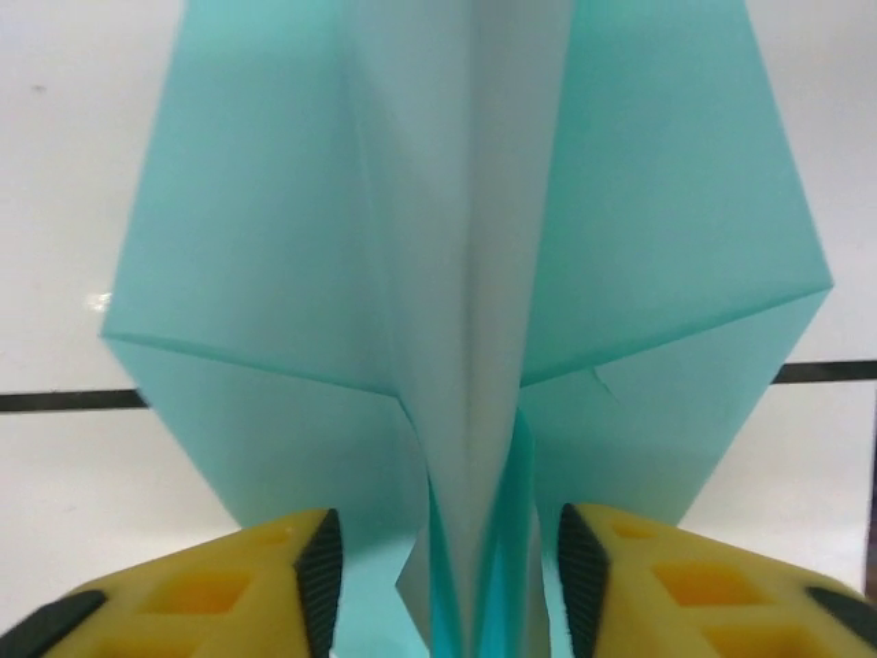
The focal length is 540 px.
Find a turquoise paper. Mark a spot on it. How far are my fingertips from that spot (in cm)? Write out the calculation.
Where the fingertips would meet: pixel (449, 534), depth ≈ 9.3 cm
Turquoise paper: pixel (381, 184), depth ≈ 9.9 cm
Ahead = object depth − fingertip depth = 9.9 − 9.3 = 0.6 cm
Right of the fingertips ≈ -1.2 cm
Down from the fingertips ≈ -6.2 cm
Distance = √(ahead² + right² + down²) = √(0.6² + (-1.2)² + (-6.2)²) = 6.3 cm
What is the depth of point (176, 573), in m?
0.07
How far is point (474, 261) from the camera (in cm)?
10.0
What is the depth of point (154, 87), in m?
0.10
